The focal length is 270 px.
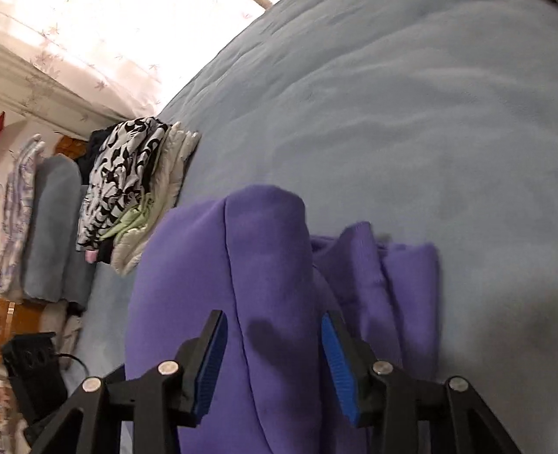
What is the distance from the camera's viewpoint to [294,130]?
332 mm

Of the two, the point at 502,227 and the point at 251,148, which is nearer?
the point at 502,227

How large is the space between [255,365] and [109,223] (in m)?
0.487

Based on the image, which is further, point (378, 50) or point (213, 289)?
point (378, 50)

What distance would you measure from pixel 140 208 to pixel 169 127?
22.1cm

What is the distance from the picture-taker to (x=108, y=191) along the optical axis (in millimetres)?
420

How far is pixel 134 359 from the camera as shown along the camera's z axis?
0.467 ft

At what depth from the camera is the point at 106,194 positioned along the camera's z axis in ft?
1.379

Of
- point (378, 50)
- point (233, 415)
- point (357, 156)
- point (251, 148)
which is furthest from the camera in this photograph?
point (251, 148)

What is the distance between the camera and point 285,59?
45.5 centimetres

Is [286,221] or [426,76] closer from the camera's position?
[286,221]

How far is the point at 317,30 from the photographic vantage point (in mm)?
422

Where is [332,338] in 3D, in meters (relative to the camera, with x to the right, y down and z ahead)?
(0.021, 0.043, 0.095)

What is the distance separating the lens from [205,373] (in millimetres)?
75

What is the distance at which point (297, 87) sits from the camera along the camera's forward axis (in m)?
0.376

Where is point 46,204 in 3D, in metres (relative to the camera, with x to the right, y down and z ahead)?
(-0.913, -0.113, 0.751)

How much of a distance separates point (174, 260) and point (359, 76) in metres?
0.302

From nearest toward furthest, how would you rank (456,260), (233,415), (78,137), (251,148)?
1. (233,415)
2. (456,260)
3. (251,148)
4. (78,137)

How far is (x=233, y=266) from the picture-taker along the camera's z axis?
0.135 metres

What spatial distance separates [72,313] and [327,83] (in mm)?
1237

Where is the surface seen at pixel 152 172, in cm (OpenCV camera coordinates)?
(-25.5, -11.4, 49.3)

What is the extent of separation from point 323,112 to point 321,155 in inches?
2.88

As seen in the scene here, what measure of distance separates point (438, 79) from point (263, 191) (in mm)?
226
